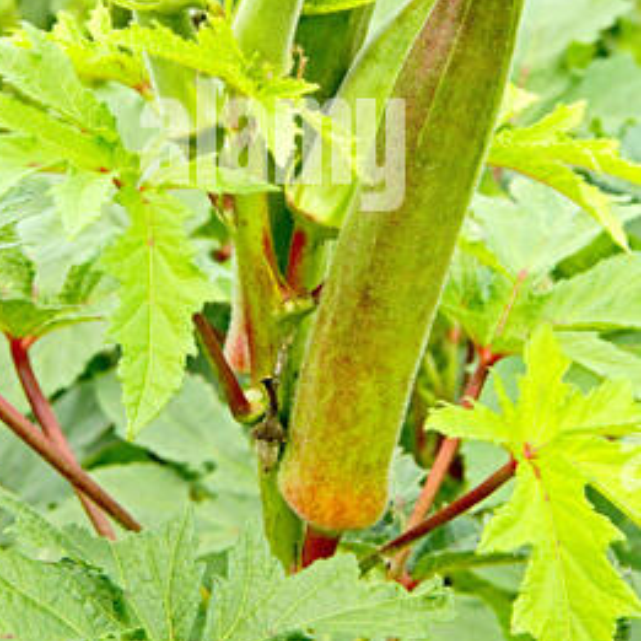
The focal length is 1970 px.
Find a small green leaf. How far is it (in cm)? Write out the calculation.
Pixel: (153, 303)
Opposite edges: (136, 433), (155, 195)
Span in pixels = √((155 − 136)² + (433 − 195)²) = 239 px
Physical span ≈ 4.1 cm
Distance from the camera = focal length × physical span ÷ span in pixels = 1970 × 4.1 ÷ 239 = 33.8 cm
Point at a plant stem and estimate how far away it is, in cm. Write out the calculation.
Pixel: (445, 455)
Opposite edges: (394, 578), (489, 352)
Span in pixels = √((489 − 394)² + (578 − 352)²) = 245 px
Physical span ≈ 5.3 cm
Distance from the camera = focal length × physical span ÷ span in pixels = 1970 × 5.3 ÷ 245 = 42.6 cm
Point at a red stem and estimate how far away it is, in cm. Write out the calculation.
Pixel: (52, 426)
Opposite edges: (8, 337), (111, 539)
Span in pixels = √((111 − 8)² + (539 − 337)²) = 227 px
Physical span ≈ 5.0 cm
Distance from the camera = focal length × physical span ÷ span in pixels = 1970 × 5.0 ÷ 227 = 43.4 cm
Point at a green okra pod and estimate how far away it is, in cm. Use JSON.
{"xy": [428, 214], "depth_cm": 37.7}
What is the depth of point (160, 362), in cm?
33.7
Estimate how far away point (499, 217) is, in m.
0.453
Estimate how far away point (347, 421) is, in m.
0.386
